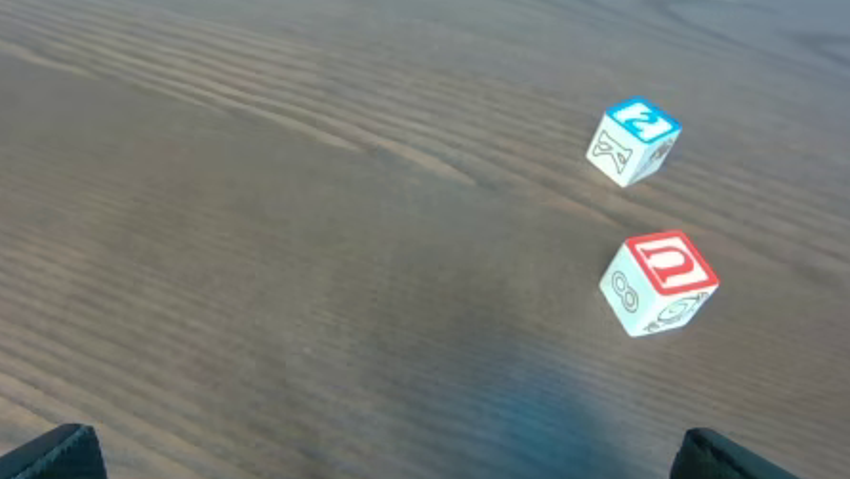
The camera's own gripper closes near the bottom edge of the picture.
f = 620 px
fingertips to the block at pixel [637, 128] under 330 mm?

yes

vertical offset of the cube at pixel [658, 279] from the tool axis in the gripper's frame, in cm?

down by 4.9

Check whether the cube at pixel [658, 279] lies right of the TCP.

yes

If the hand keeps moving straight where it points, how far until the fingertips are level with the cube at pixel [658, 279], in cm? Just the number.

14.3

